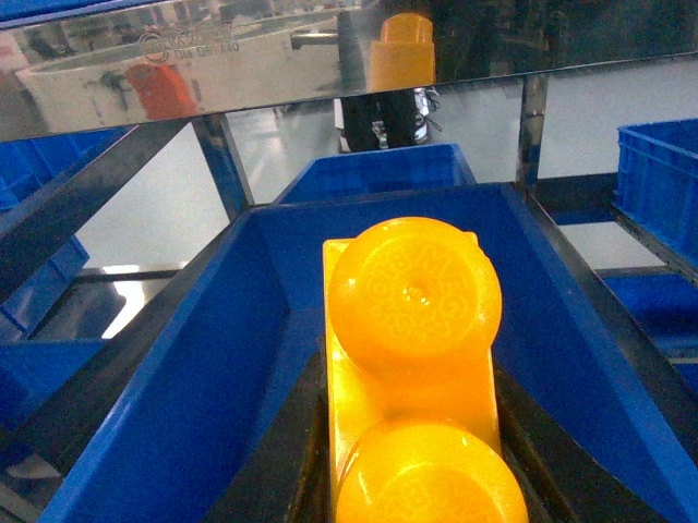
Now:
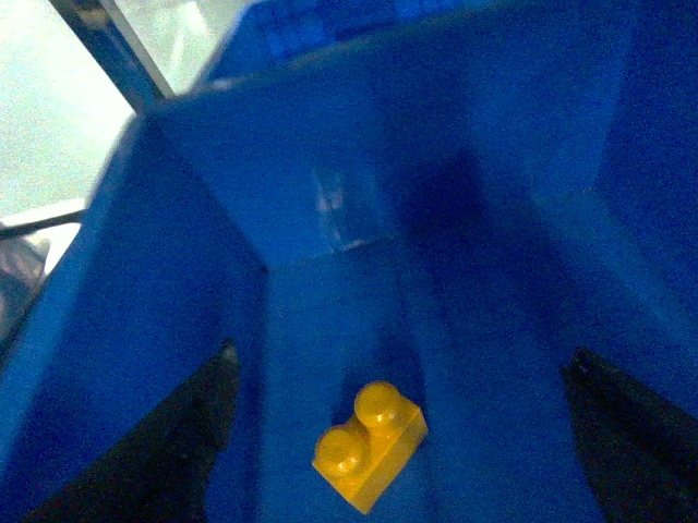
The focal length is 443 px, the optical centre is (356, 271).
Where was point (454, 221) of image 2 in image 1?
hidden
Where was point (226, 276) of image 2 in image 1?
[269, 303]
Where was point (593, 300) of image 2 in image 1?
hidden
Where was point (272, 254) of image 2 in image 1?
[296, 302]
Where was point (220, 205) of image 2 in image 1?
[275, 266]
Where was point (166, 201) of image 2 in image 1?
[252, 254]
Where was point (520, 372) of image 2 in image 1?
hidden
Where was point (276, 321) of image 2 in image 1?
[290, 339]
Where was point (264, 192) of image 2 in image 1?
[301, 263]
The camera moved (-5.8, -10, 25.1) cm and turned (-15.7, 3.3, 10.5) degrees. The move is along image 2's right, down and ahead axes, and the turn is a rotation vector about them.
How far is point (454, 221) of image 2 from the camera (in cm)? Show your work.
Same point in image 1: hidden, so can't triangulate
Depth by eye: about 39.4 cm
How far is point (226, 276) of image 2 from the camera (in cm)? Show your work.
Same point in image 1: (269, 303)
Lens distortion: small
With the camera's turn undone = (269, 303) rotated by (15.7, -3.3, -10.5) degrees = (237, 199)
Shift in y = 199 - 276 = -77 px
Pixels from centre = 199 - 271 = -72 px
Depth = (focal length * move down - pixels from centre * move ahead) / shift = (443 * (-10) - (-72) * 25.1) / (-77) = (-4430 - (-1807.2)) / (-77) = -2622.8 / (-77) = 34.1 cm
